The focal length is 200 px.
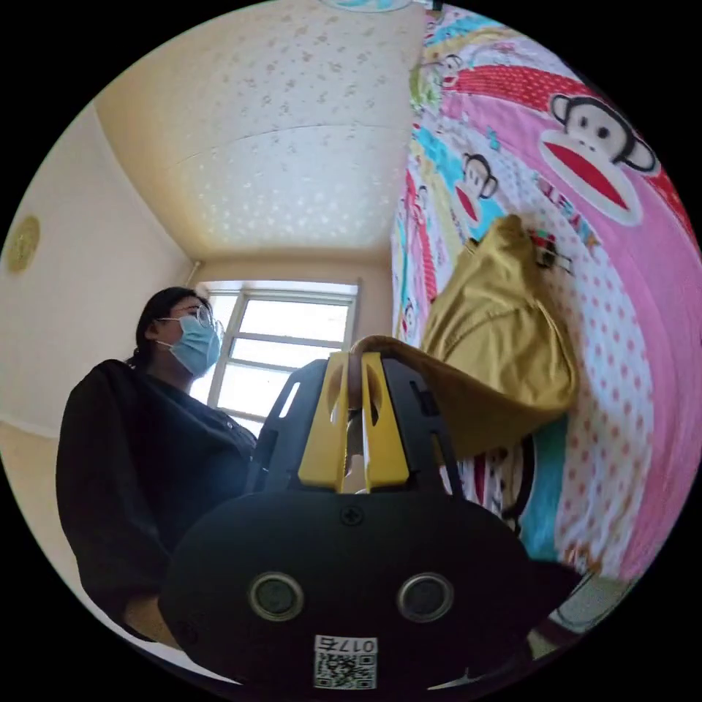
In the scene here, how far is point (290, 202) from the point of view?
4.567 ft

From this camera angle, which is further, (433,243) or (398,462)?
(433,243)

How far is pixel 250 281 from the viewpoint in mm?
2126

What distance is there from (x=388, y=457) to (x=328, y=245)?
2179 millimetres

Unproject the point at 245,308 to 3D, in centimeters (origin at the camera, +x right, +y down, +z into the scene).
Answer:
(-135.4, -64.6, 235.5)

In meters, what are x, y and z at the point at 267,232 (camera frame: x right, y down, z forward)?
(-0.853, -1.273, 1.737)

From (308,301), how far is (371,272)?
78.6cm

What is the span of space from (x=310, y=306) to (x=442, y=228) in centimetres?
190.5

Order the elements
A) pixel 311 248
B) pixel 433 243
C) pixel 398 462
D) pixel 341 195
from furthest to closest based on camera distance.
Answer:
pixel 311 248
pixel 341 195
pixel 433 243
pixel 398 462

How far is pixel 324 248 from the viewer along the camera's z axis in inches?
75.65

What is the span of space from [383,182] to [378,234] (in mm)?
541

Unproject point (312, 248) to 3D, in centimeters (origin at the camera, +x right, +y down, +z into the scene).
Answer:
(-40.7, -115.4, 193.1)

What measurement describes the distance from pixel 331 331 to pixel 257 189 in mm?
1561

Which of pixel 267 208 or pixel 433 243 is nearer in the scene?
pixel 433 243

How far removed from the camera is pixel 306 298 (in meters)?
2.25

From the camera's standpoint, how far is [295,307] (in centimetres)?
228.4

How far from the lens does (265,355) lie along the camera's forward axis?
2.15 metres

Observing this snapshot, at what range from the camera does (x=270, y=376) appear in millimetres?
2073

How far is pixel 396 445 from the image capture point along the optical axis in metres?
0.07

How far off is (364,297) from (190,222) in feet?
7.01

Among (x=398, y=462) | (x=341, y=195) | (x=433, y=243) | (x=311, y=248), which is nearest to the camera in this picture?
(x=398, y=462)

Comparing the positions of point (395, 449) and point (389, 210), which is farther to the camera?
point (389, 210)

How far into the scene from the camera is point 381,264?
2035mm
